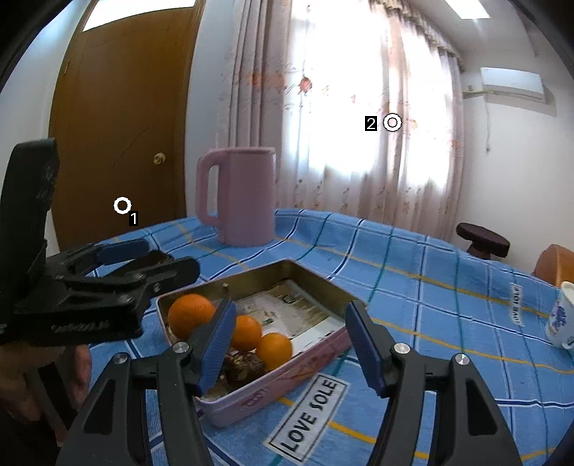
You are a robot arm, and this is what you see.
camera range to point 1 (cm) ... 82.5
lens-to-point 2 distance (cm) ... 118.6
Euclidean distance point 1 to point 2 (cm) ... 166.9
